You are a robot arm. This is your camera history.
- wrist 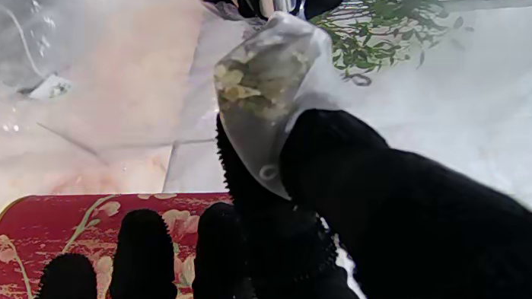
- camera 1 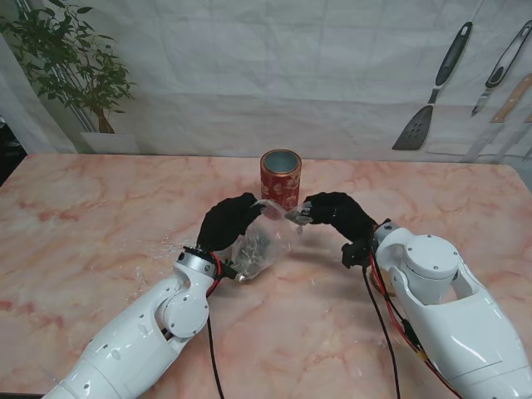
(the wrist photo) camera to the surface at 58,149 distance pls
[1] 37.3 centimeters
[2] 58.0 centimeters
[1] 37.3 centimeters
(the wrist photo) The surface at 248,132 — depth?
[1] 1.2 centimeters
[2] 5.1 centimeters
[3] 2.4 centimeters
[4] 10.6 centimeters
[4] 10.6 centimeters
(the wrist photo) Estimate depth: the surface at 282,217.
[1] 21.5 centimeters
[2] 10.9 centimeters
[2] 10.9 centimeters
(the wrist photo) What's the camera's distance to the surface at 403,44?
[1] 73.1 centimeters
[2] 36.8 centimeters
[1] 73.1 centimeters
